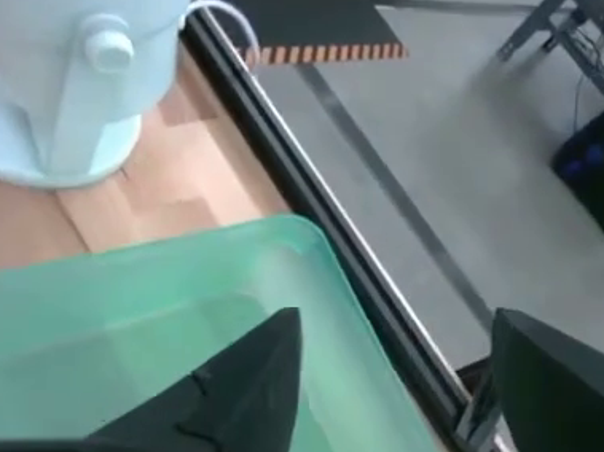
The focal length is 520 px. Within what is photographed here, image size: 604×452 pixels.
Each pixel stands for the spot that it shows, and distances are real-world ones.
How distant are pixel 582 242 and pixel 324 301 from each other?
7.699 feet

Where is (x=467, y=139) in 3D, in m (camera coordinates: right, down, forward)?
(0.738, -0.386, 2.260)

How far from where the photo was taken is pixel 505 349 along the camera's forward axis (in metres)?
0.093

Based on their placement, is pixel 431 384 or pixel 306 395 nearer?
pixel 306 395

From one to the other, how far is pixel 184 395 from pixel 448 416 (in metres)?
0.266

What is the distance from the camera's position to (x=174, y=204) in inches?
12.39

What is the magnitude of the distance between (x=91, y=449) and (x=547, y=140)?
286.5 centimetres

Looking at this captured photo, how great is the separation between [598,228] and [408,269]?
126.5cm

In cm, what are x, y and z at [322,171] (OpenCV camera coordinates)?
(7.3, -18.4, 175.9)

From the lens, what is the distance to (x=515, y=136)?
2.446m

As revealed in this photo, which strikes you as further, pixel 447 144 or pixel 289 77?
pixel 447 144

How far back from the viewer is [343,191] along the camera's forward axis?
1.753 m

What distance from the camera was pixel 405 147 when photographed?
2.033m

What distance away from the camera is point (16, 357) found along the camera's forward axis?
236mm

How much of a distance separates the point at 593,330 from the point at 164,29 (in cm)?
218.2

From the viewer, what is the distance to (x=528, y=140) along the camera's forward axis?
8.143ft

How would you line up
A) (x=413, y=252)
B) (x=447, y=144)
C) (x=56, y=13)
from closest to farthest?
(x=56, y=13)
(x=413, y=252)
(x=447, y=144)

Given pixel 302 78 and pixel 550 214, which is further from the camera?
pixel 550 214

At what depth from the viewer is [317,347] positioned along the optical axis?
0.282 meters

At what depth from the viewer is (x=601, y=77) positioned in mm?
2519

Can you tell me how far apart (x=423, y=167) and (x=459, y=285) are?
0.508 m

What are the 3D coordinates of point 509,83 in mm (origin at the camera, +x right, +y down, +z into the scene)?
(1104, -761, 2690)

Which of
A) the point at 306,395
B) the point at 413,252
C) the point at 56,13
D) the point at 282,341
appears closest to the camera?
the point at 282,341
